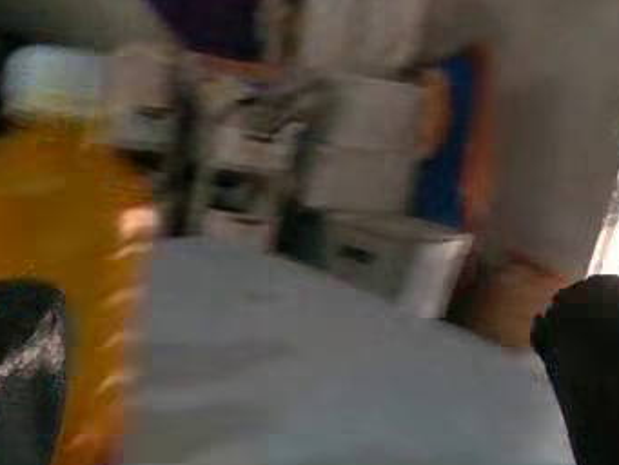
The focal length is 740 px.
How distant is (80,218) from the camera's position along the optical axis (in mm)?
233

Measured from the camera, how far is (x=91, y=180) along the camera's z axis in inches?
9.30

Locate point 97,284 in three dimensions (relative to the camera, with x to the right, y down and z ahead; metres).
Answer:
(-0.070, 0.017, 0.240)

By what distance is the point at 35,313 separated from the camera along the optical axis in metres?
0.08

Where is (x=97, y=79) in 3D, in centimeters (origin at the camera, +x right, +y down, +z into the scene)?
(-7.0, -5.0, 24.1)

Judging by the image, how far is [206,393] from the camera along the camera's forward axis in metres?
0.47

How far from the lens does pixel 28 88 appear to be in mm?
236

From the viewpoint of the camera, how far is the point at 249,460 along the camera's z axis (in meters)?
0.39

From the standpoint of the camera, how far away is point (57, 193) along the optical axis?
229 millimetres

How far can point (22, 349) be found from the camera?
0.08 m

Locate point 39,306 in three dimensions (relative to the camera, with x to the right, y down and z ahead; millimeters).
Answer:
(-32, 9, 84)

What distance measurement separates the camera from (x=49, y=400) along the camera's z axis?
0.281 feet
